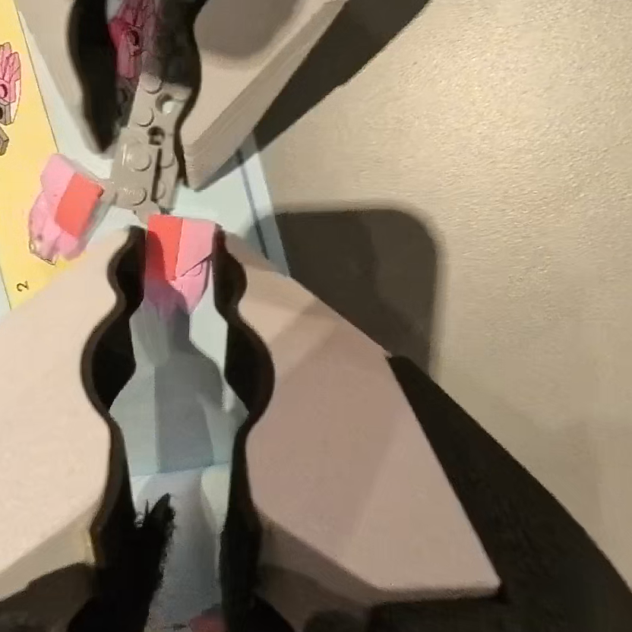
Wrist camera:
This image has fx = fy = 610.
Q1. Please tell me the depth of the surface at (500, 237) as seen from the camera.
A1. 150 mm

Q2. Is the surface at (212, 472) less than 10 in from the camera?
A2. Yes

